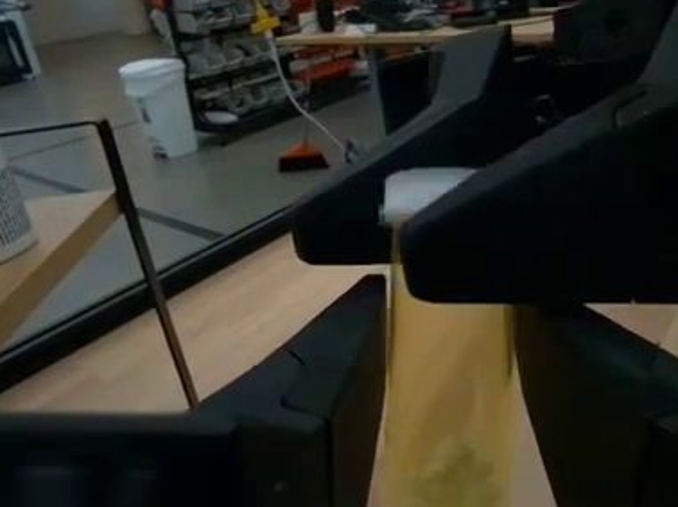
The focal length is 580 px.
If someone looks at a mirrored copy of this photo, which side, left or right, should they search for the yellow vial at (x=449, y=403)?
left

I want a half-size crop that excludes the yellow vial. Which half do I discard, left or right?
right

